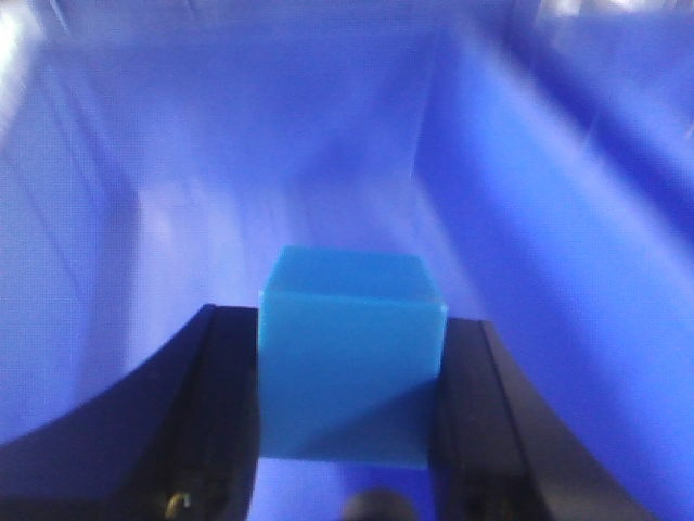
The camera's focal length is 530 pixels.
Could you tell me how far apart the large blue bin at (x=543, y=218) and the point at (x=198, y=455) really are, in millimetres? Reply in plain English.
The real-world distance between the large blue bin at (x=543, y=218) and the point at (x=198, y=455) is approximately 292 millimetres.

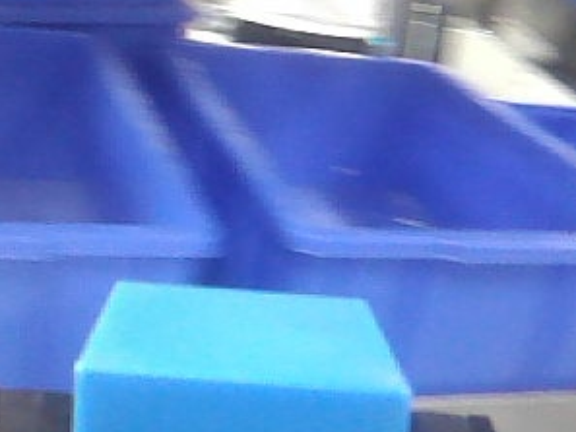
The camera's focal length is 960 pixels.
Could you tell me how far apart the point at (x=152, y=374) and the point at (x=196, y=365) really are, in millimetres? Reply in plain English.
The real-world distance between the point at (x=152, y=374) and the point at (x=196, y=365) is approximately 5 millimetres.

